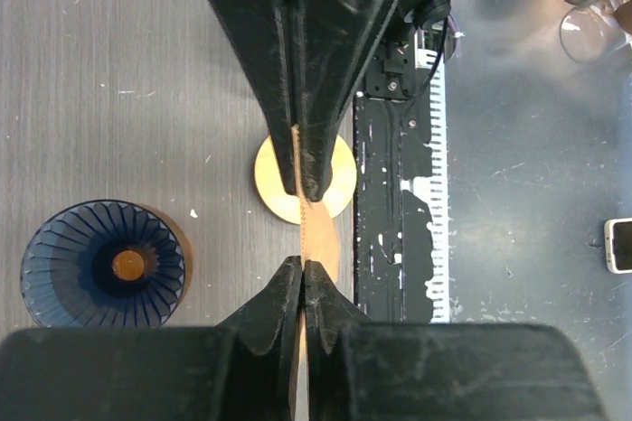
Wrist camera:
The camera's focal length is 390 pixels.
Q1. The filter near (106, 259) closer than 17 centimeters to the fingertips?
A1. No.

